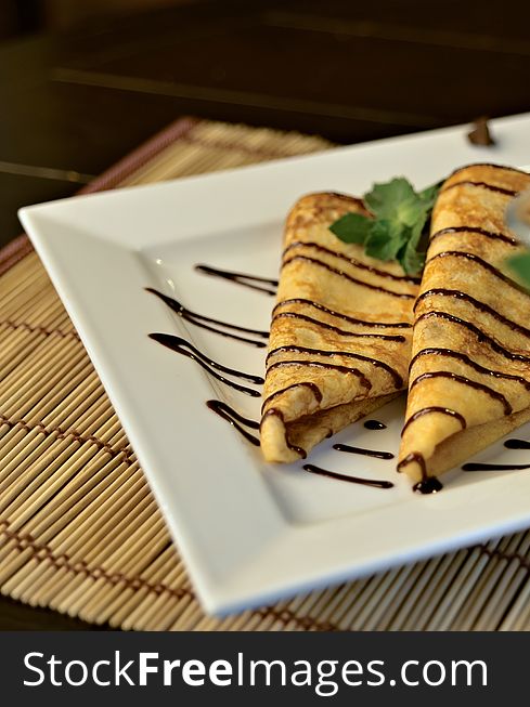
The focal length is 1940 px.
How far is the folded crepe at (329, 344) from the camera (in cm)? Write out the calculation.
Endpoints: (326, 192), (292, 463)
Real size ≈ 9.7 cm
Apparent size = √((326 - 292)² + (463 - 192)²) = 273 px
Distance = focal length · real size / apparent size = 1940 · 9.7 / 273 = 68.9 cm
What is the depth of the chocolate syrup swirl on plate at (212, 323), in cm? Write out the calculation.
Endpoints: (145, 290), (268, 337)
Real size ≈ 4.9 cm
Apparent size = √((268 - 145)² + (337 - 290)²) = 132 px
Distance = focal length · real size / apparent size = 1940 · 4.9 / 132 = 72.0 cm
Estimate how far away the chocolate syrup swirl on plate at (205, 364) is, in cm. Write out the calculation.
Endpoints: (147, 335), (259, 390)
Real size ≈ 4.4 cm
Apparent size = √((259 - 147)² + (390 - 335)²) = 125 px
Distance = focal length · real size / apparent size = 1940 · 4.4 / 125 = 68.3 cm
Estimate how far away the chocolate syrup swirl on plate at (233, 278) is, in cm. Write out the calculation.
Endpoints: (194, 269), (277, 287)
Real size ≈ 3.3 cm
Apparent size = √((277 - 194)² + (287 - 269)²) = 85 px
Distance = focal length · real size / apparent size = 1940 · 3.3 / 85 = 75.3 cm
